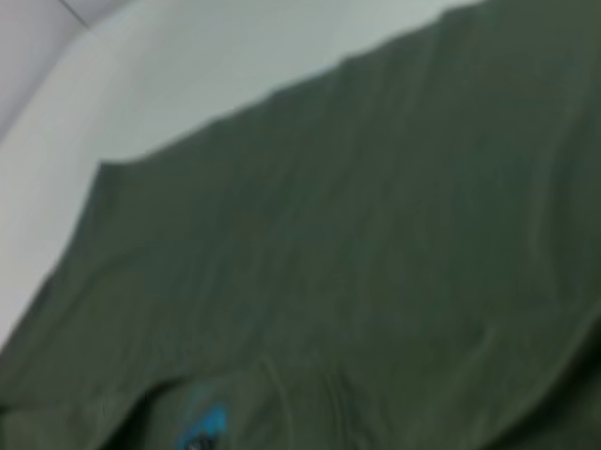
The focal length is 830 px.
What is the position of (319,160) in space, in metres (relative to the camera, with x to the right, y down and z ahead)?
(0.012, -0.041, 0.538)

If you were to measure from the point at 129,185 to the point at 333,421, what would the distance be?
403 millimetres

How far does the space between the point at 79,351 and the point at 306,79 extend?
257 mm

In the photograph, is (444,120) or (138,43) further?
(138,43)

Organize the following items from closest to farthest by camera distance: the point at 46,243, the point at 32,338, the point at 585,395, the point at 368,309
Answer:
1. the point at 585,395
2. the point at 368,309
3. the point at 32,338
4. the point at 46,243

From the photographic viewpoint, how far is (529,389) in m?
0.31

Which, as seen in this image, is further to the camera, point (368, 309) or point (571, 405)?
point (368, 309)

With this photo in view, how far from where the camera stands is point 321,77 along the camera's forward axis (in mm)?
622

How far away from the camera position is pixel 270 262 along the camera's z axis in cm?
49.1

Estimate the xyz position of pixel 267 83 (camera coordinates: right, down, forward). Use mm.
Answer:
(-27, -115, 681)

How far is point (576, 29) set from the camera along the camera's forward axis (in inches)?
17.87

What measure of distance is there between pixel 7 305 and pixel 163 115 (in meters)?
0.22

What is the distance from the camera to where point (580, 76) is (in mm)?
424

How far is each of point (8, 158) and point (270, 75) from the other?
1.535ft

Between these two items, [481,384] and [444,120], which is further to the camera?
[444,120]

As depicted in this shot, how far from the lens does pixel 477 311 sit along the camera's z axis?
0.35m

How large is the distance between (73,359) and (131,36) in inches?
23.03

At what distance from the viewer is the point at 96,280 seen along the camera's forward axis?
63.0cm

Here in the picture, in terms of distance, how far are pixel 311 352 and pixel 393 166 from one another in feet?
0.42

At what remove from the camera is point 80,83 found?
41.44 inches

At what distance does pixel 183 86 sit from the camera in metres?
0.80

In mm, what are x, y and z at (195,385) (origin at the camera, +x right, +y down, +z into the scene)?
(-56, 87, 454)

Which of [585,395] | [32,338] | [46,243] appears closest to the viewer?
[585,395]
